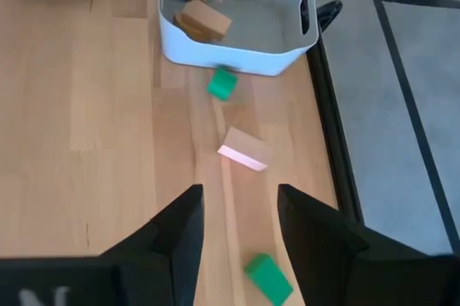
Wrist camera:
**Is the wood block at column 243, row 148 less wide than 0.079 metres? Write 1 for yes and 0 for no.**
1

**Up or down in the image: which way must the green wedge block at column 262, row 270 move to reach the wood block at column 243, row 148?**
Up.

